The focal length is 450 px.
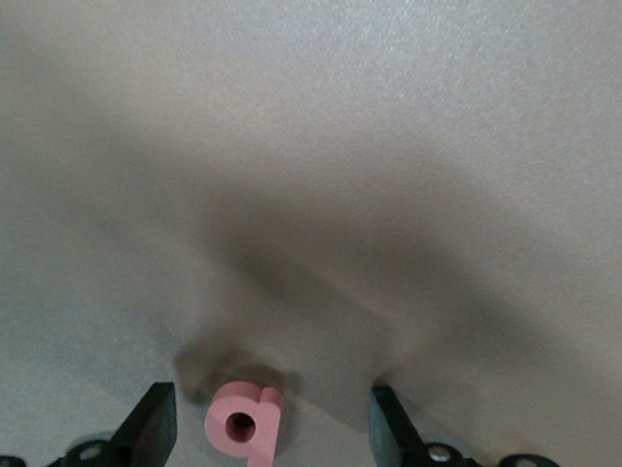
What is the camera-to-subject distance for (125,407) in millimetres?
157

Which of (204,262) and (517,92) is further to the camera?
(204,262)

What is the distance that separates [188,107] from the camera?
12.7 cm

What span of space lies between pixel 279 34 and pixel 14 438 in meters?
0.173

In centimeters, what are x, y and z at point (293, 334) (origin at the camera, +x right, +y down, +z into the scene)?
(-0.6, 3.2, 14.3)

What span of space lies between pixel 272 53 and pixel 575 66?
3.10 inches

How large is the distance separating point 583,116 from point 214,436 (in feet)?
0.472

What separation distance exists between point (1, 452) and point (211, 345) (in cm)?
10.0

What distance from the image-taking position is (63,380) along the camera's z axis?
15.7cm

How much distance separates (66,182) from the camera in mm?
136

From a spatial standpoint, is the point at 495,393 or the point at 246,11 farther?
the point at 495,393

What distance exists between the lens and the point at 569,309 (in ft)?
0.439

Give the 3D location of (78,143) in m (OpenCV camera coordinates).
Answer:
(-0.070, -0.027, 0.132)

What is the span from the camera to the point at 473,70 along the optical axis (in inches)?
4.65

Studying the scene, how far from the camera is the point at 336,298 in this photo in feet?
0.455

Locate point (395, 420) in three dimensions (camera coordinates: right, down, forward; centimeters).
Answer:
(2.4, 5.3, 12.8)

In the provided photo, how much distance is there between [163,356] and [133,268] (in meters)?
0.032

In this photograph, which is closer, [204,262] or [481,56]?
[481,56]

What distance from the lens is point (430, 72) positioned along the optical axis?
11.9 cm

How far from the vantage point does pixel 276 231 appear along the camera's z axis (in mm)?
134

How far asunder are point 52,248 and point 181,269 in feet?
0.142
